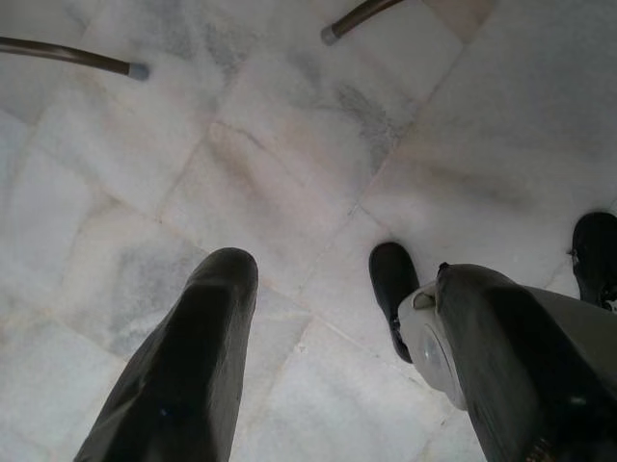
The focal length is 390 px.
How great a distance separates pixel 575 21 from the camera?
0.58 meters

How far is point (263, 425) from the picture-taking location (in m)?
0.68

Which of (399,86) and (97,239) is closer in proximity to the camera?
(399,86)

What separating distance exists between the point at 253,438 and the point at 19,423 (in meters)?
0.45

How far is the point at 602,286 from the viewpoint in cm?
58.9

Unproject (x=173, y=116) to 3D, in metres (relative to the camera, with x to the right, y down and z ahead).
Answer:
(-0.232, -0.188, 0.655)

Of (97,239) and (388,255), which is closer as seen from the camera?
(388,255)

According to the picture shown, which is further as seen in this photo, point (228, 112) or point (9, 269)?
point (9, 269)

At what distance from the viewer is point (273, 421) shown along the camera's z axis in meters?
0.68

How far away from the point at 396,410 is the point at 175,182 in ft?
1.76

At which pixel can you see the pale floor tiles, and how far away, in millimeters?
(289,143), 639 millimeters

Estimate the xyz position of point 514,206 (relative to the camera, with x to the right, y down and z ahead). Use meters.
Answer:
(0.320, -0.035, 0.618)

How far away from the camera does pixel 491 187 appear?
62.0cm

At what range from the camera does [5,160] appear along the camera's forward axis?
692 millimetres

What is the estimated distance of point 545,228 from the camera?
24.22 inches

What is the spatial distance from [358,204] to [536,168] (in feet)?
0.93

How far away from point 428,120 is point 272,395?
0.53m

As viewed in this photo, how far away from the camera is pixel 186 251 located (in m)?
0.68
